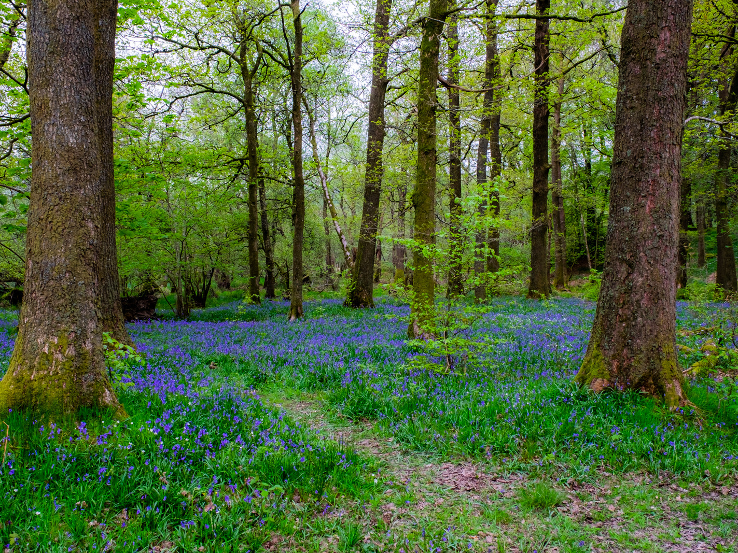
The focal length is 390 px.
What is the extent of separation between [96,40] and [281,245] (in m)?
21.7

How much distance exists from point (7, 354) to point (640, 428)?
8785mm

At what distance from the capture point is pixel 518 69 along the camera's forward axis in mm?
20642

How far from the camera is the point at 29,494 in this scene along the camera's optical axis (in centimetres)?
245

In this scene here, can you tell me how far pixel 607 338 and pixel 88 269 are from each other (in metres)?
5.63

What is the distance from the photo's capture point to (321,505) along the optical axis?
2.94 meters

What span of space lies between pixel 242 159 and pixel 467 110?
32.7 ft

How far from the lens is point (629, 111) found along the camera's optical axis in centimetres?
464

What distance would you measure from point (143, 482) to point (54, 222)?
2.39 metres

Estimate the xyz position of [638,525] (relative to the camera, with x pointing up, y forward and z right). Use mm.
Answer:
(-1798, 2870, 1940)

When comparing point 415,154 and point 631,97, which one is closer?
point 631,97

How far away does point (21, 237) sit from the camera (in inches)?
371

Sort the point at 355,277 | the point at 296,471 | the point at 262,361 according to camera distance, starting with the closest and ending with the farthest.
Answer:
the point at 296,471 < the point at 262,361 < the point at 355,277

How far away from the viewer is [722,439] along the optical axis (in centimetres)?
391

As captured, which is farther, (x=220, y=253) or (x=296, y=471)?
(x=220, y=253)

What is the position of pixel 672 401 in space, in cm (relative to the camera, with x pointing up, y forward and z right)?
(-136, 435, 330)

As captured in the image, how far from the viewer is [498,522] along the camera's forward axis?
9.60 feet

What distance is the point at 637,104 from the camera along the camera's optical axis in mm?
4582

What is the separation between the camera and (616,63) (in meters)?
5.58

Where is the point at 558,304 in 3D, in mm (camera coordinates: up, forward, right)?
(-980, 13844, 6624)

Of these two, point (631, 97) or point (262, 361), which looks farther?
point (262, 361)

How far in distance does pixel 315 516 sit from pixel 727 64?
58.9 ft

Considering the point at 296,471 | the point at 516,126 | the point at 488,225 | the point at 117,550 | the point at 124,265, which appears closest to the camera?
the point at 117,550
